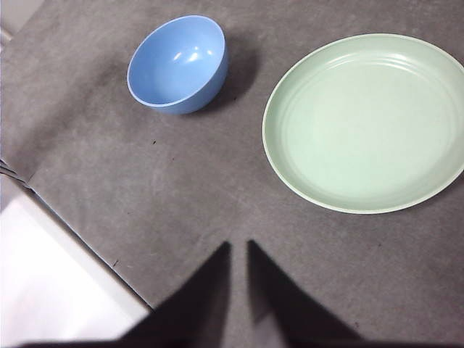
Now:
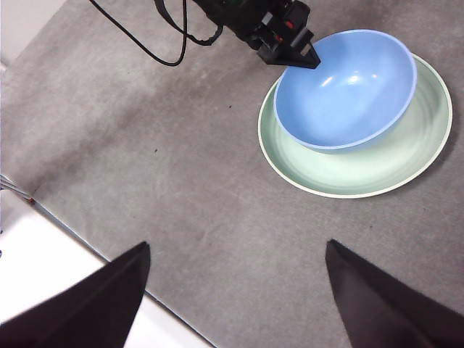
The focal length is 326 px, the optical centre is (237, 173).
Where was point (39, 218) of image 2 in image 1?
[34, 207]
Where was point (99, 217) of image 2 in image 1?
[93, 211]
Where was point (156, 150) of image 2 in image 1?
[154, 142]
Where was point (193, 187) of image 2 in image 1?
[190, 185]
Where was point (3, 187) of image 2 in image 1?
[2, 172]
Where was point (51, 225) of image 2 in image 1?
[45, 215]
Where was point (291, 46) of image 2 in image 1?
moved
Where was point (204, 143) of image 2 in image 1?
[204, 137]
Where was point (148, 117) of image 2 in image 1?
hidden
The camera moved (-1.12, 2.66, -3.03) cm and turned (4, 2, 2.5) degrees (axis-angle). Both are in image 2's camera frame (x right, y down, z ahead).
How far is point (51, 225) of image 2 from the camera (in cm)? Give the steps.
In image 1: (45, 215)
Lens distortion: small
Corrected for the turn = (45, 215) rotated by (-4, -2, -2.5) degrees = (29, 248)
Parallax in y = 248 - 225 = 23 px
Pixels from centre = 248 - 173 = 75 px
Depth = (focal length * move down - pixels from centre * move ahead) / parallax = (326 * 2.66 - 75 * (-3.03)) / 23 = (867.16 - (-227.25)) / 23 = 1094.41 / 23 = 47.6 cm
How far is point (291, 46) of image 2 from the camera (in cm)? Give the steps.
In image 1: it moved, so can't triangulate
Estimated depth: about 34.3 cm
